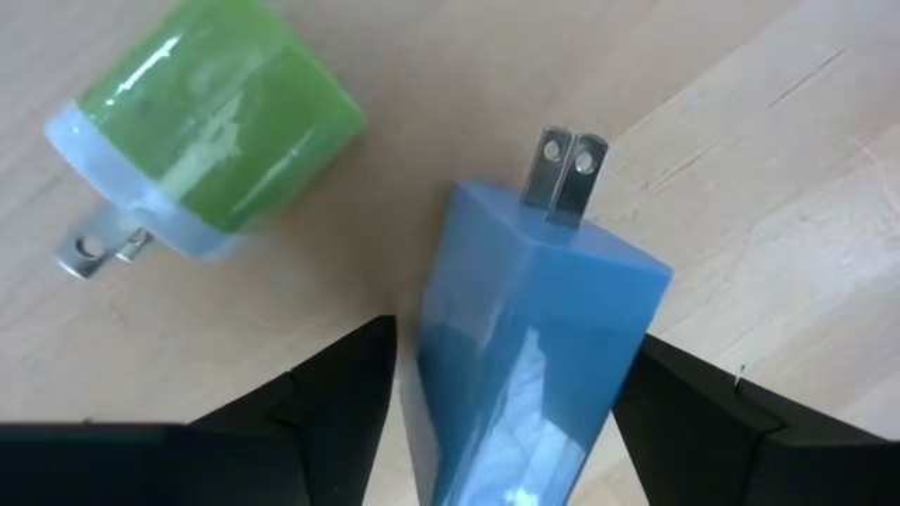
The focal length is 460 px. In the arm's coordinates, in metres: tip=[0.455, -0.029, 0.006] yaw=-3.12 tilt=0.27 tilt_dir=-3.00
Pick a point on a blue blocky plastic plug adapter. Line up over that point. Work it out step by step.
Blue blocky plastic plug adapter: at (528, 338)
Going straight down, the gripper lands at: (496, 337)
Error right in the picture ≈ -0.009 m, ignoring height (the point only appears right of the landing spot because of the viewpoint)
Error up in the picture ≈ 0.019 m
Picture right, in the arm's axes = (cos(yaw), sin(yaw)) = (cos(-3.12), sin(-3.12)) = (-1.000, -0.022)
Picture up, in the arm's axes = (-sin(yaw), cos(yaw)) = (0.022, -1.000)
Move = error right * picture right + error up * picture up = -0.009 * (-1.000, -0.022) + 0.019 * (0.022, -1.000) = (0.009, -0.019) m
Goal = tip + move = (0.455, -0.029) + (0.009, -0.019) = (0.464, -0.048) m
Distance to move = sqrt(0.009^2 + (-0.019)^2) = 0.021 m
Lined up to begin with (within 0.02 m)? 0.021 >= 0.02, so no
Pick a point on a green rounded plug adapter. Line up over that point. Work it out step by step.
Green rounded plug adapter: at (204, 120)
Going straight down, the gripper lands at: (496, 337)
Error right in the picture ≈ -0.052 m
Error up in the picture ≈ 0.051 m
Picture right, in the arm's axes = (cos(yaw), sin(yaw)) = (cos(-3.12), sin(-3.12)) = (-1.000, -0.022)
Picture up, in the arm's axes = (-sin(yaw), cos(yaw)) = (0.022, -1.000)
Move = error right * picture right + error up * picture up = -0.052 * (-1.000, -0.022) + 0.051 * (0.022, -1.000) = (0.053, -0.050) m
Goal = tip + move = (0.455, -0.029) + (0.053, -0.050) = (0.508, -0.079) m
Distance to move = sqrt(0.053^2 + (-0.050)^2) = 0.073 m
Lined up to begin with (within 0.02 m)? 0.073 >= 0.02, so no
